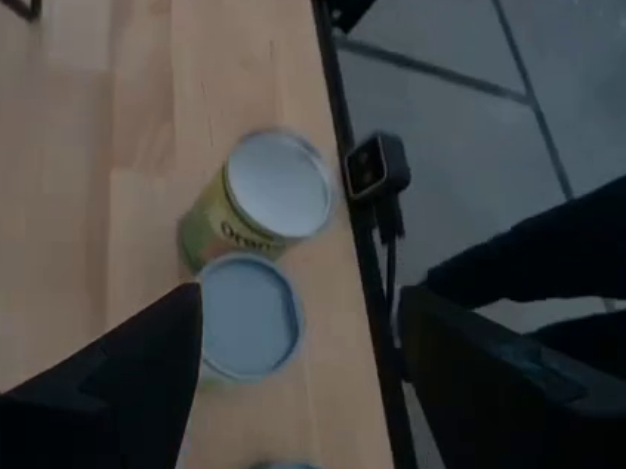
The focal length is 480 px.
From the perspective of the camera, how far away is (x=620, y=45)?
3.319 m

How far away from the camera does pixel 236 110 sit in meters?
0.395

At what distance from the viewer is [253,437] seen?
30.1cm

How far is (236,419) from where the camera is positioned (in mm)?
300

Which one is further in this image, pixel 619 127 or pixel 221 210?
pixel 619 127

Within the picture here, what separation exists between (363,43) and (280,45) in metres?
1.654

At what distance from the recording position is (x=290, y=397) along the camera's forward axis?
0.324m

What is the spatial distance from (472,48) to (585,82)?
875 millimetres

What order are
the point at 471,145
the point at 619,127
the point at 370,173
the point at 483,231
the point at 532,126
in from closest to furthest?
the point at 370,173 → the point at 483,231 → the point at 471,145 → the point at 532,126 → the point at 619,127

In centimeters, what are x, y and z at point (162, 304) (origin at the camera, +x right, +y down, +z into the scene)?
(-2.9, 1.4, 9.1)

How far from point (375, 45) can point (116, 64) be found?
1.829 meters

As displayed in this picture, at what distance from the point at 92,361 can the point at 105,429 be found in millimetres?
15

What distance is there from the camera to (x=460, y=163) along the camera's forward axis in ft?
6.489

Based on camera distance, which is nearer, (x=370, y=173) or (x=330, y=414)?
(x=330, y=414)

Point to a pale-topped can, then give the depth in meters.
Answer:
(247, 315), 0.249 meters

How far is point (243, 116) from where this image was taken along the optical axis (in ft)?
1.300

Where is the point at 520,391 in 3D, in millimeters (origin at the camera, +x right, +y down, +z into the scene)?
(28, 22, 69)

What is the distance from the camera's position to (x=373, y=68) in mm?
1943
